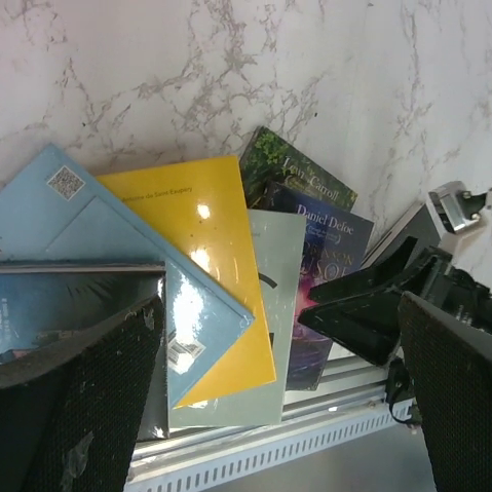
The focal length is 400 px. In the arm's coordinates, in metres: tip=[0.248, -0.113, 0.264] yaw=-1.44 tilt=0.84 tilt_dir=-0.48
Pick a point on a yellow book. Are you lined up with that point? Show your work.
Yellow book: at (191, 200)
Spot straight below the gripper: (142, 224)
Gap right in the image ~ 0.043 m
Gap up in the image ~ 0.015 m
Image right, in the arm's axes = (cos(yaw), sin(yaw)) = (cos(-1.44), sin(-1.44)) = (0.130, -0.991)
Image up, in the arm's axes = (-sin(yaw), cos(yaw)) = (0.991, 0.130)
Move = gap right * image right + gap up * image up = 0.043 * (0.130, -0.991) + 0.015 * (0.991, 0.130) = (0.020, -0.041) m
Target = tip + move = (0.248, -0.113) + (0.020, -0.041) = (0.268, -0.154) m
Length of the move = sqrt(0.020**2 + (-0.041)**2) = 0.046 m
Lined up (within 0.02 m)? 0.046 >= 0.02, so no
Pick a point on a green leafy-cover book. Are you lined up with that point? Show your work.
Green leafy-cover book: at (269, 159)
Spot straight below the gripper: (142, 224)
Gap right in the image ~ 0.137 m
Gap up in the image ~ 0.049 m
Image right, in the arm's axes = (cos(yaw), sin(yaw)) = (cos(-1.44), sin(-1.44)) = (0.130, -0.991)
Image up, in the arm's axes = (-sin(yaw), cos(yaw)) = (0.991, 0.130)
Move = gap right * image right + gap up * image up = 0.137 * (0.130, -0.991) + 0.049 * (0.991, 0.130) = (0.066, -0.129) m
Target = tip + move = (0.248, -0.113) + (0.066, -0.129) = (0.314, -0.242) m
Length of the move = sqrt(0.066**2 + (-0.129)**2) = 0.145 m
Lined up (within 0.02 m)? 0.145 >= 0.02, so no
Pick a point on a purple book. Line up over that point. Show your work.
Purple book: at (337, 235)
Spot straight below the gripper: (142, 224)
Gap right in the image ~ 0.214 m
Gap up in the image ~ -0.035 m
Image right, in the arm's axes = (cos(yaw), sin(yaw)) = (cos(-1.44), sin(-1.44)) = (0.130, -0.991)
Image up, in the arm's axes = (-sin(yaw), cos(yaw)) = (0.991, 0.130)
Move = gap right * image right + gap up * image up = 0.214 * (0.130, -0.991) + (-0.035) * (0.991, 0.130) = (-0.007, -0.217) m
Target = tip + move = (0.248, -0.113) + (-0.007, -0.217) = (0.241, -0.330) m
Length of the move = sqrt((-0.007)**2 + (-0.217)**2) = 0.217 m
Lined up already (within 0.02 m)? 0.217 >= 0.02, so no
